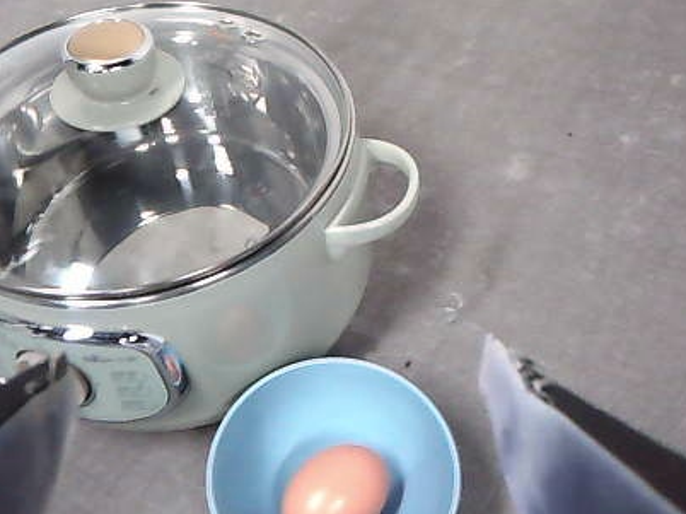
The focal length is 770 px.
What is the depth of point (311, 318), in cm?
40.7
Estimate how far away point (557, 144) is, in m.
0.57
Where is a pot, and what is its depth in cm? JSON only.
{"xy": [289, 297], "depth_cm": 38.3}
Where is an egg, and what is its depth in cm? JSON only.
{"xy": [335, 496], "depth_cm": 37.5}
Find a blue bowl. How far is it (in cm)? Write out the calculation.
Pixel: (239, 473)
Edges: (210, 450), (458, 501)
Apparent size = √((458 - 210)² + (501 - 450)²) = 253 px
Real size ≈ 12.0 cm
Depth = focal length · real size / apparent size = 770 · 12.0 / 253 = 36.5 cm
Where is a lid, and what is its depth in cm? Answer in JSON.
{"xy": [239, 144], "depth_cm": 50.0}
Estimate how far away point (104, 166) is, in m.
0.51
